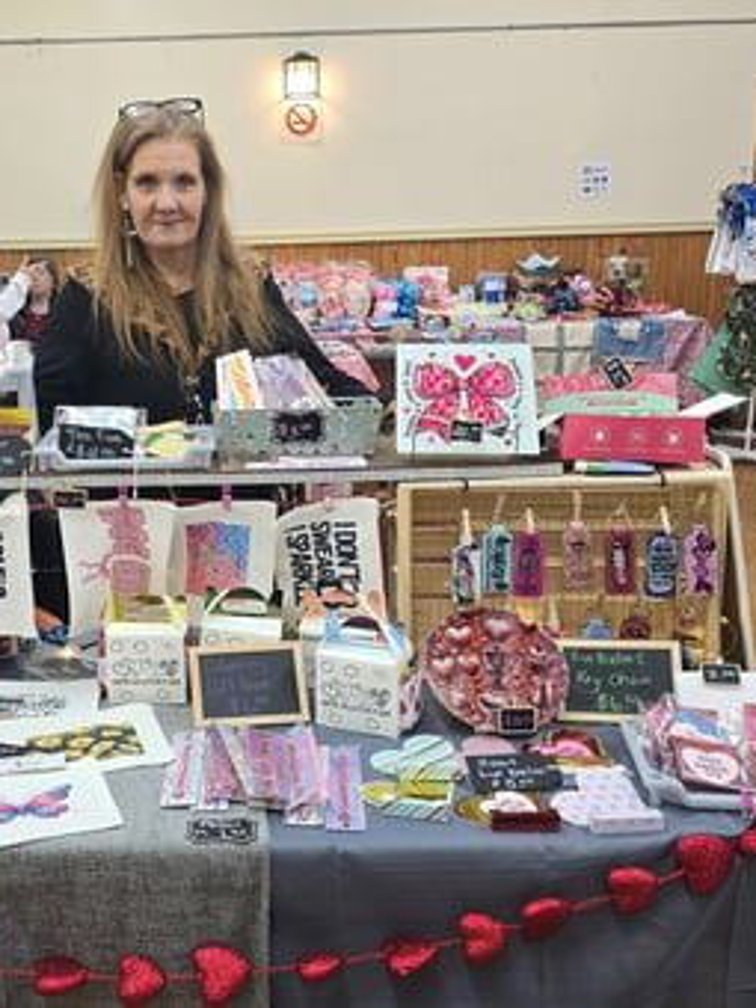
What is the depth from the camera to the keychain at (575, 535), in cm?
180.4
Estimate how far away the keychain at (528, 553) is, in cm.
178.5
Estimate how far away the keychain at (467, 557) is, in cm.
176.8
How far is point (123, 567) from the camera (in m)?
1.812
